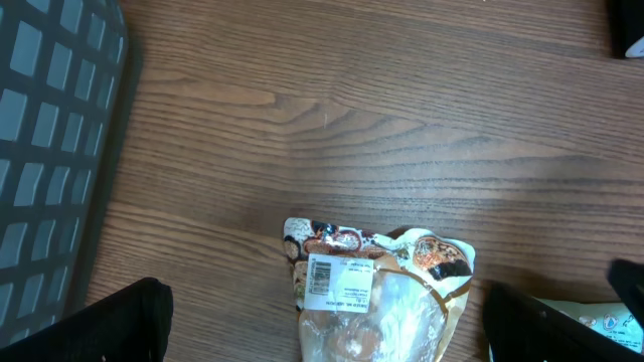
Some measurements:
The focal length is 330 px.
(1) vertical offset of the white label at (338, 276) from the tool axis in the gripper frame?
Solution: 9.6 cm down
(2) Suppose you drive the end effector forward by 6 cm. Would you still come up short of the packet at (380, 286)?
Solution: Yes
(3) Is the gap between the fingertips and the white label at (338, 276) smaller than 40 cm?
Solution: Yes
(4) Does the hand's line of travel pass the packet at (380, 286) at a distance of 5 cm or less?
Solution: No
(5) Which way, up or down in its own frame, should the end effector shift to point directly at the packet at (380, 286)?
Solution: Down
